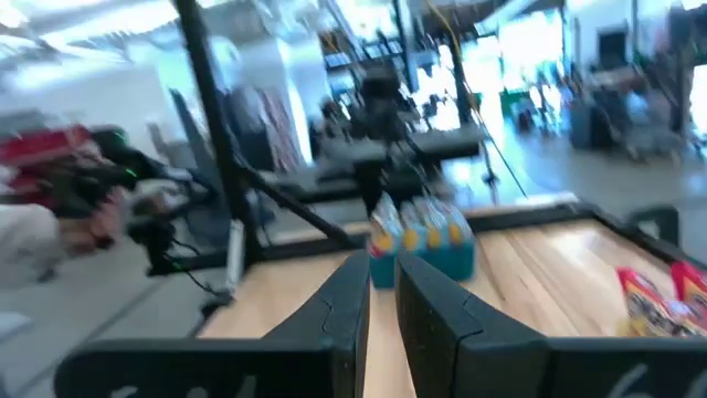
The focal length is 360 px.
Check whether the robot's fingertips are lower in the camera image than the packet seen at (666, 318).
No.
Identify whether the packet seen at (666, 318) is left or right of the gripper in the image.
Right.
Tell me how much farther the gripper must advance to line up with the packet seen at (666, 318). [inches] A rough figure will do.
Roughly 5in.
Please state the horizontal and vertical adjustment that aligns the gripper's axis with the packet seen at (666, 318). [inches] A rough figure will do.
10in to the right, 5in down.
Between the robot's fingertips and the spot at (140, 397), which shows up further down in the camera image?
The spot at (140, 397).
